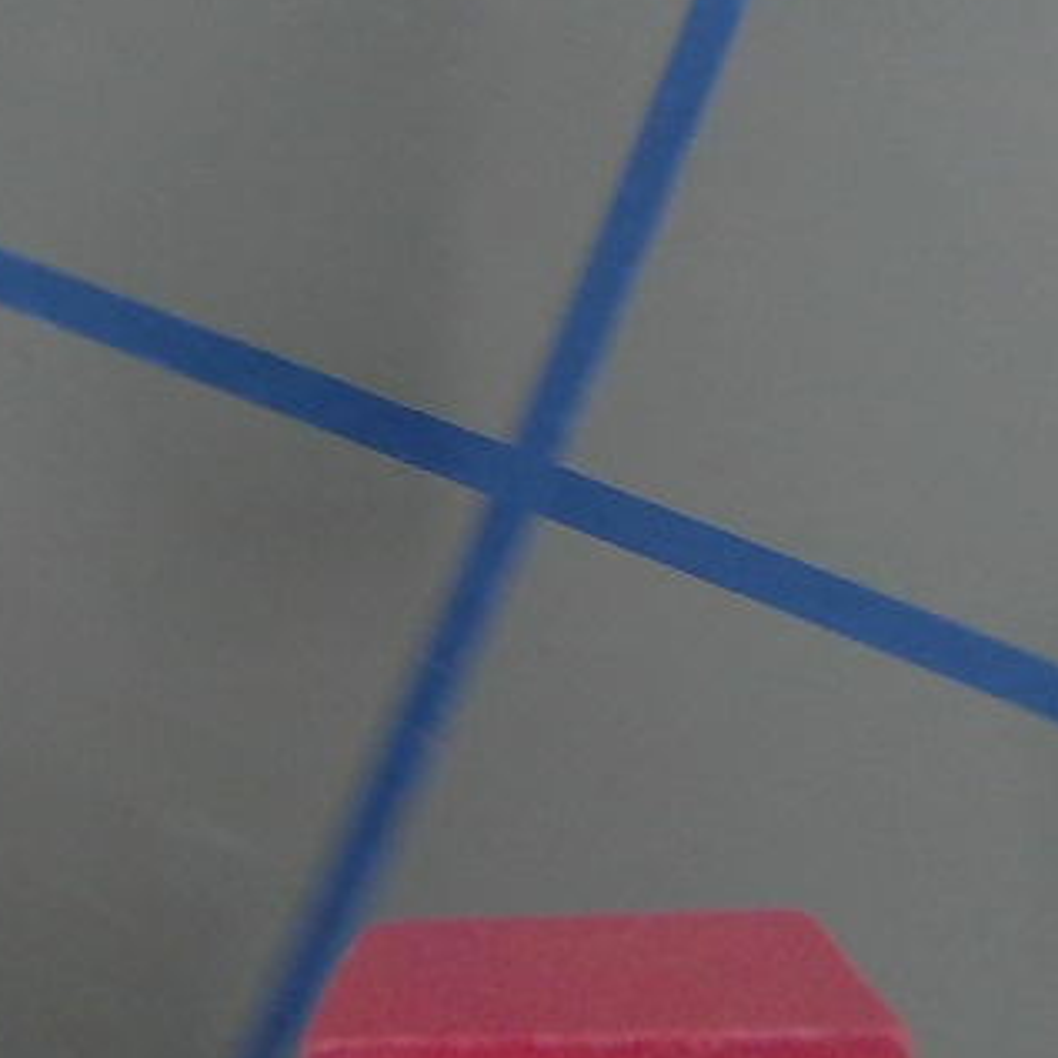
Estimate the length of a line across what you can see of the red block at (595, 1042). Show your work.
Physical span ≈ 5.0 cm
Endpoints: (308, 1042), (906, 1042)
Span in pixels = 906 − 308 = 598 px
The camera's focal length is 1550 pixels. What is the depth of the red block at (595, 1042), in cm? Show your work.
Depth = focal length × physical span ÷ span in pixels = 1550 × 5.0 ÷ 598 = 13.0 cm
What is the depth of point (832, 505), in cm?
28.6
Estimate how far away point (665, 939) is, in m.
0.16
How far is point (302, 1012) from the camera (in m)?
0.28
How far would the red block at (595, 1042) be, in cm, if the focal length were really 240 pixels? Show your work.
Depth = focal length × physical span ÷ span in pixels = 240 × 5.0 ÷ 598 = 2.0 cm
